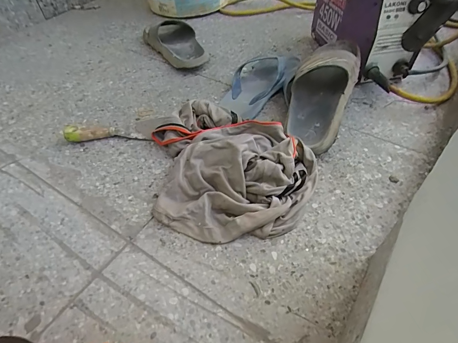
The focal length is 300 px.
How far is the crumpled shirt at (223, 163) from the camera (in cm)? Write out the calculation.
Endpoints: (166, 177), (317, 177)
True span: about 24.6 cm
Span in the image = 317 - 166 = 151 px
Distance from the camera = focal length * true span / span in the image = 300 * 24.6 / 151 = 48.9 cm
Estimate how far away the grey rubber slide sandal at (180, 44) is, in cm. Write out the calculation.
Endpoints: (156, 24), (203, 64)
True span: about 15.7 cm
Span in the image = sqrt((203 - 156)^2 + (64 - 24)^2) = 62 px
Distance from the camera = focal length * true span / span in the image = 300 * 15.7 / 62 = 76.0 cm
